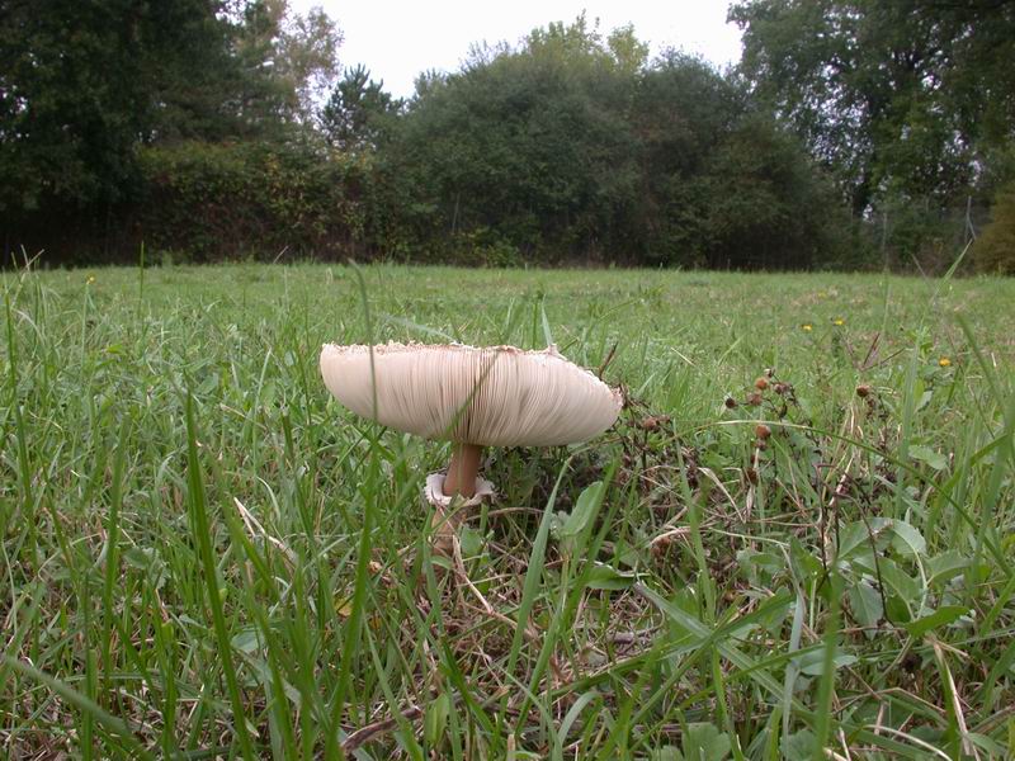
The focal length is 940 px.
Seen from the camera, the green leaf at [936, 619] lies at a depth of 0.464 meters.
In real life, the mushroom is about 0.150 meters long.
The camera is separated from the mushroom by 0.478 meters.
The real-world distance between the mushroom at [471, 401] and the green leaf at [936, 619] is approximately 0.255 meters.
